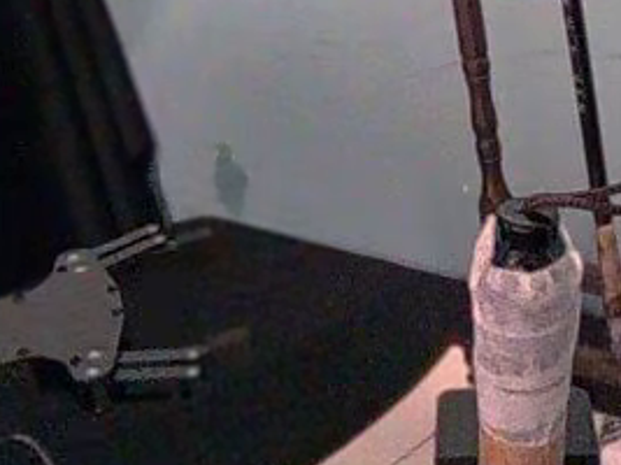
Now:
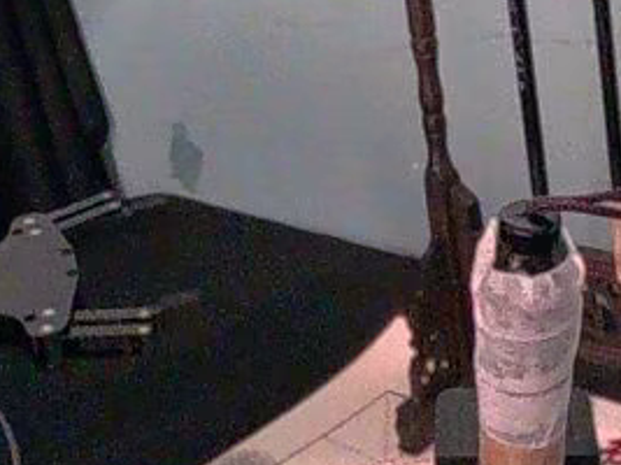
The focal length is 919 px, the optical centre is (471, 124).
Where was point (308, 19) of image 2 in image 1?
[351, 39]
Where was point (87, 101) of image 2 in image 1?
[131, 124]
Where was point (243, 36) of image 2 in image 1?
[286, 56]
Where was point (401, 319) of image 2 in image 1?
[456, 350]
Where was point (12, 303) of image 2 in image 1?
[58, 345]
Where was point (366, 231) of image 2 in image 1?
[416, 254]
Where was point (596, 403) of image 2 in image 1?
out of view
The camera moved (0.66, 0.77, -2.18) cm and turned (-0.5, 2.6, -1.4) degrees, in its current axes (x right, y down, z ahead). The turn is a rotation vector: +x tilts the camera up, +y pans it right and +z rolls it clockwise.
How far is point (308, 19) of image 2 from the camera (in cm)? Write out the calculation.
In image 1: (351, 39)
Lens distortion: small
With the camera's turn undone = (351, 39) rotated by (0.5, -2.6, 1.4) degrees = (310, 27)
Parallax in y = 27 - 19 = 8 px, too small to triangulate
Depth ≈ 72.1 cm
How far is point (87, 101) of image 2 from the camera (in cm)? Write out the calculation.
In image 1: (131, 124)
Lens distortion: small
With the camera's turn undone = (131, 124) rotated by (0.5, -2.6, 1.4) degrees = (83, 107)
Parallax in y = 107 - 101 = 6 px, too small to triangulate
Depth ≈ 99.4 cm
